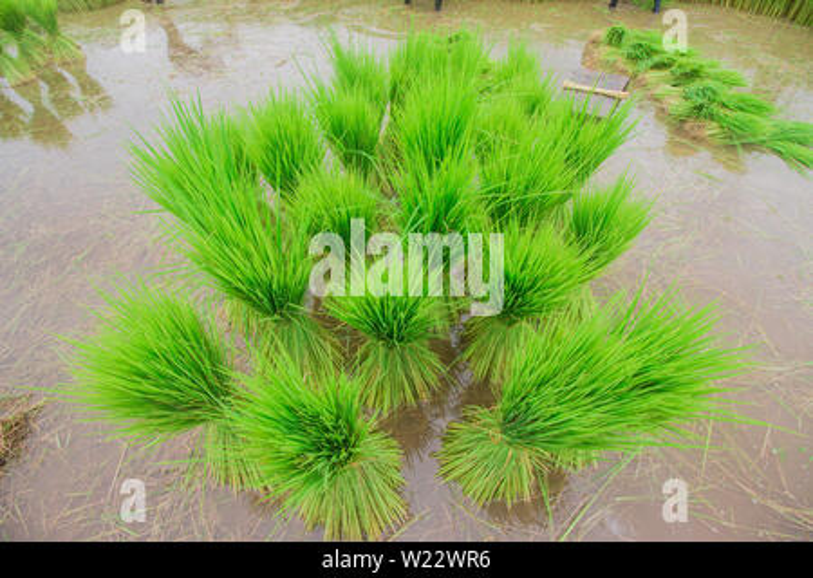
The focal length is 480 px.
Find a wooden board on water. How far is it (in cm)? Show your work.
Pixel: (600, 83)
Edge pixels: (570, 78), (626, 89)
Size in the image = √((626 - 570)² + (89 - 78)²) = 57 px
Real size ≈ 26.4 cm
Distance = focal length × real size / size in the image = 480 × 26.4 / 57 = 222.3 cm
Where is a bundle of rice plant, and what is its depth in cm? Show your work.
Pixel: (593, 398)
Edge pixels: (441, 474), (712, 336)
Size in the image = √((712 - 441)² + (474 - 336)²) = 304 px
Real size ≈ 54.4 cm
Distance = focal length × real size / size in the image = 480 × 54.4 / 304 = 85.9 cm
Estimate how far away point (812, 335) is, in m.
1.322
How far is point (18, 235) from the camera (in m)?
1.622
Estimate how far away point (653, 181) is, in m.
1.873
